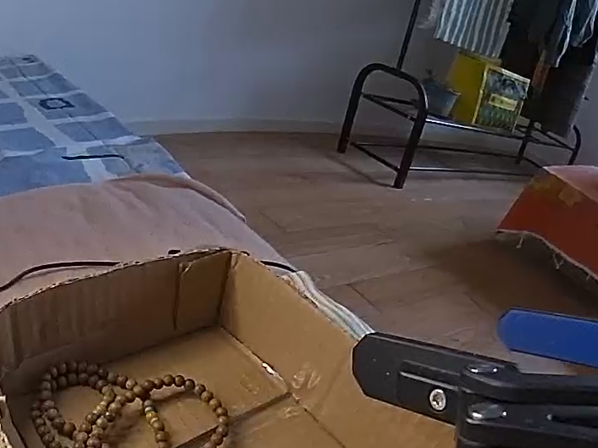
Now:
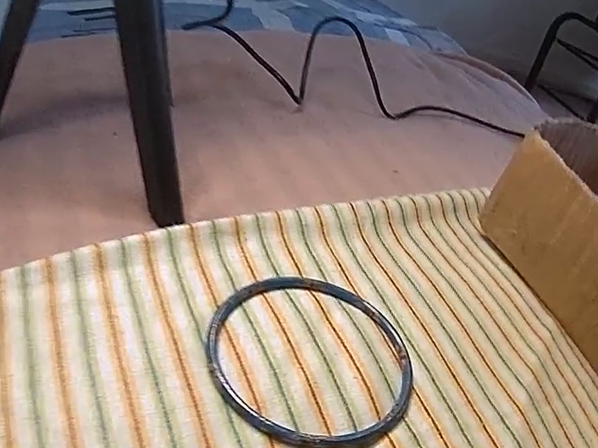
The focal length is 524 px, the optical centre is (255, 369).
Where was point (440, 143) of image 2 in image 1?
hidden
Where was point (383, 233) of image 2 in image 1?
out of view
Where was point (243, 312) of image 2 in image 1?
out of view
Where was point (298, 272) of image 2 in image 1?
out of view
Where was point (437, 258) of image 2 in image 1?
out of view
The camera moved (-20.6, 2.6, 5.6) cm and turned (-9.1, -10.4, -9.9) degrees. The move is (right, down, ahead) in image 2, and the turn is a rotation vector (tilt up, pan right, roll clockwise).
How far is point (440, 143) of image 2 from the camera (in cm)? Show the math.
In image 1: hidden, so can't triangulate
Depth by eye ~ 30.6 cm
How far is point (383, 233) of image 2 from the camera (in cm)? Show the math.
In image 1: out of view, so can't triangulate
Depth by eye ~ 22.6 cm
